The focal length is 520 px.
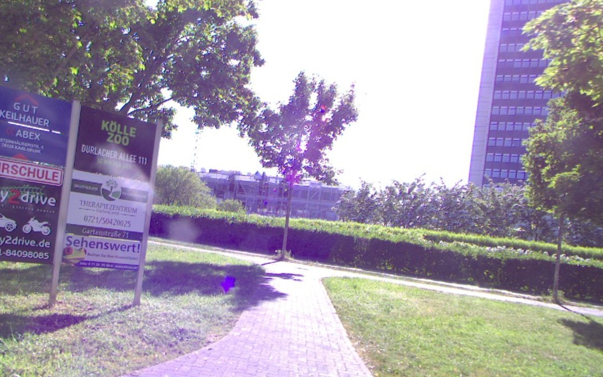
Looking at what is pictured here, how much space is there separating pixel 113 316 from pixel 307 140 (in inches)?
621

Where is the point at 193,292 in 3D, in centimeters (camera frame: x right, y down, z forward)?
(-215, 198, 1001)

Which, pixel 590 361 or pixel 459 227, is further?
pixel 459 227

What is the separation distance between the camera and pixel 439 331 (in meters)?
9.75

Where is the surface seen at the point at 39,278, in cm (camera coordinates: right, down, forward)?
(-502, 162, 932)

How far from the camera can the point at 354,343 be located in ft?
24.7

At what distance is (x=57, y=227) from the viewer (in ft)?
22.6

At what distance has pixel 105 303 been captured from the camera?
770 centimetres

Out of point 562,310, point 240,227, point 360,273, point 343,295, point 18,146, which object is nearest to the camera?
point 18,146

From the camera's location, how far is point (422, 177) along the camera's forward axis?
42756 millimetres

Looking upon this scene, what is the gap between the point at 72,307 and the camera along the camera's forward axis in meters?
7.09

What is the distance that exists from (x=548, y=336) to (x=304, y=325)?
18.6 feet

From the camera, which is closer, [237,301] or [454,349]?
[454,349]

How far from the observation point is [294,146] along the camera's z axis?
2156 cm

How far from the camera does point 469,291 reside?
1889cm

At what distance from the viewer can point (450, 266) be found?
913 inches

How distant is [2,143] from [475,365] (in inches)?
274

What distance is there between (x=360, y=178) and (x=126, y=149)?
116 feet

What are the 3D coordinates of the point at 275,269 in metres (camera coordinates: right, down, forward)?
(-0.92, 2.70, 17.84)

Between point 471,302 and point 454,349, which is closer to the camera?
point 454,349

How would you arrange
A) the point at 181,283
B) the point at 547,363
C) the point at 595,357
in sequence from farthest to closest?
the point at 181,283, the point at 595,357, the point at 547,363

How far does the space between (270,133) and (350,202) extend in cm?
2109

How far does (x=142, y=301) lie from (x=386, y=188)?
3498 centimetres
